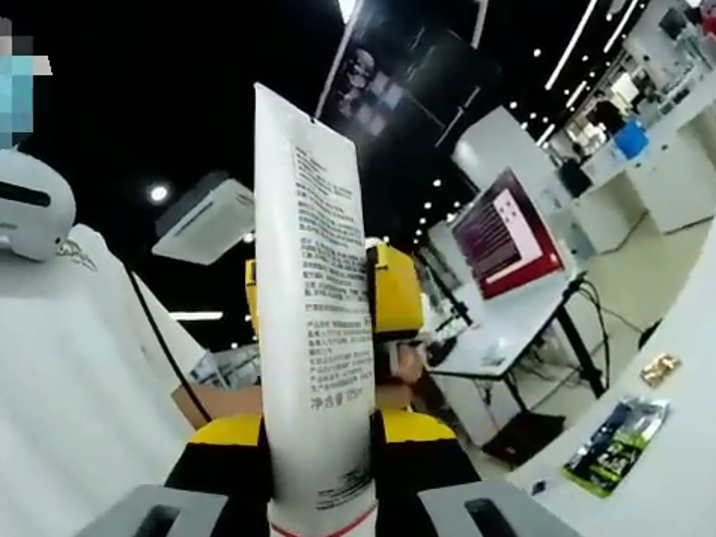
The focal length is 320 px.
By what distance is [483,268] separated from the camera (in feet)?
2.52

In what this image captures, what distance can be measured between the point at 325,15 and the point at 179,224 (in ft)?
6.79

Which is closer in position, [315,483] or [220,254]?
[315,483]

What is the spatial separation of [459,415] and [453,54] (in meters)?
1.84

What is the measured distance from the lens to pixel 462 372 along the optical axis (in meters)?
0.54

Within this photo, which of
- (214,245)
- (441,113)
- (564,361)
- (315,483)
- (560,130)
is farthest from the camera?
(560,130)

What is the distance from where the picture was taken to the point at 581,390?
1.43m

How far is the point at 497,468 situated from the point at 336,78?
1.87 metres

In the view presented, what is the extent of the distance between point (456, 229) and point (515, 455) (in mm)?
1272

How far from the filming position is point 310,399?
8.3 cm

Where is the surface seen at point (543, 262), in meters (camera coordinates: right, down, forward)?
(0.366, -0.013, 0.549)

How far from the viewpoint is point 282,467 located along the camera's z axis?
79 millimetres

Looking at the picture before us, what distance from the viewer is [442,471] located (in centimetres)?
6.9

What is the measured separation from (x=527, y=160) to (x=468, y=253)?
4396 millimetres

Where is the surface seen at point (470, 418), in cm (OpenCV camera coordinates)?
(70.2, 89.8, 169.4)

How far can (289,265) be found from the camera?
8.5cm

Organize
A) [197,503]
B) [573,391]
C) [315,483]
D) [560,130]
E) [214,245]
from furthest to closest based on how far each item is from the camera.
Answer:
[560,130] → [214,245] → [573,391] → [315,483] → [197,503]

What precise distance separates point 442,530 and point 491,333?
62.8 centimetres

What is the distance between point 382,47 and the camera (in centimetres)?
54.1

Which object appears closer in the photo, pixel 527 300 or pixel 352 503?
pixel 352 503

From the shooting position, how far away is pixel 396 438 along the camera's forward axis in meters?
0.09

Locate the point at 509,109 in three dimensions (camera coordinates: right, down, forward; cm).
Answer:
(272.2, -276.0, 462.7)

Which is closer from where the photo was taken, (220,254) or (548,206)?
(220,254)
